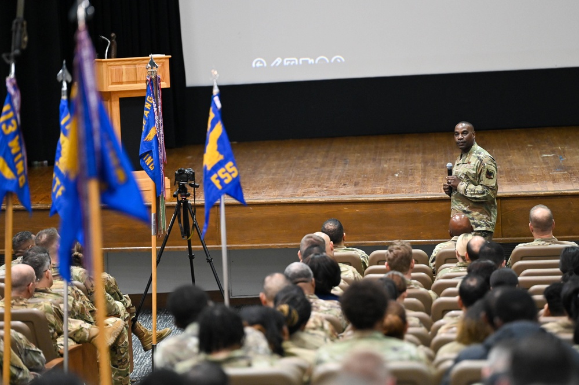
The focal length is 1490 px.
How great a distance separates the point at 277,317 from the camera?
19.8 feet

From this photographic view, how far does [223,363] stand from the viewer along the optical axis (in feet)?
17.7

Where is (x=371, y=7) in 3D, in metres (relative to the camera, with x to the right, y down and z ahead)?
(1.03, -2.32, 18.73)

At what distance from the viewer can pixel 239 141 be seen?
791 inches

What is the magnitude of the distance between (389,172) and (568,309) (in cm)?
1003

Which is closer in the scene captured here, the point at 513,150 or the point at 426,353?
the point at 426,353

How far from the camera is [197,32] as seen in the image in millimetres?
19534

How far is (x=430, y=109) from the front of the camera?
63.8ft

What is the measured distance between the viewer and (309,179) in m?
16.4

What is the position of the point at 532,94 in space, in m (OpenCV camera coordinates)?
(3.09, -1.25, 18.93)

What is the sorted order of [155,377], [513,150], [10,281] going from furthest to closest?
[513,150] > [10,281] > [155,377]

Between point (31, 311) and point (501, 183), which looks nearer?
point (31, 311)

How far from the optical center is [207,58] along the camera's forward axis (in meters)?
19.6

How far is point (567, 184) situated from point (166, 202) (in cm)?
396

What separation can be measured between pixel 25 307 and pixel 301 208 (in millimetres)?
6346

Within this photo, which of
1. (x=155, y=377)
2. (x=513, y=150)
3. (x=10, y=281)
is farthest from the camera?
(x=513, y=150)

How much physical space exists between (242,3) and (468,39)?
2919mm

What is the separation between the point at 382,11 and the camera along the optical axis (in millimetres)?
18743

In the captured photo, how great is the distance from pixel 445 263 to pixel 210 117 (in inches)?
101

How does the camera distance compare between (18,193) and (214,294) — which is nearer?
(18,193)

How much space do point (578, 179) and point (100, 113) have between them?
9637 mm

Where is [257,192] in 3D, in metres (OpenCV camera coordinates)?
(-0.33, 0.00, 15.49)

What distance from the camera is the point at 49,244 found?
10441 mm
